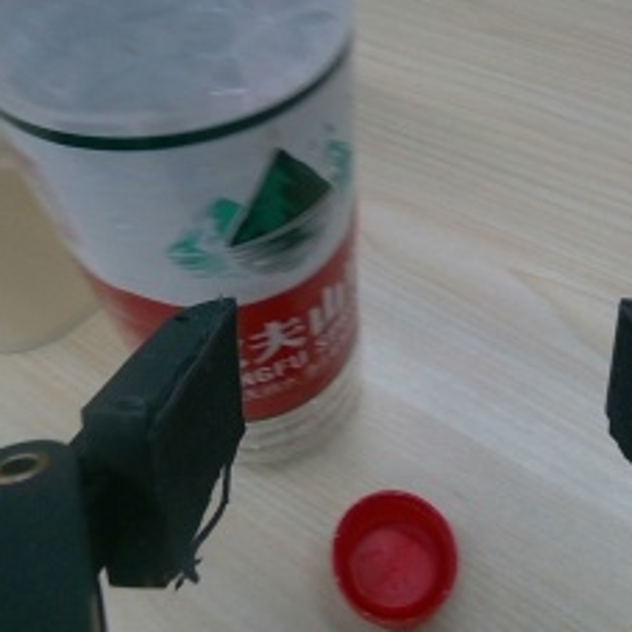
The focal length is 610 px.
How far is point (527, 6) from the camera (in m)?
0.351
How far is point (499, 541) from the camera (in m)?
0.169
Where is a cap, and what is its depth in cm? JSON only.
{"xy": [391, 555], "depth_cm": 16.3}
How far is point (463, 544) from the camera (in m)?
0.168
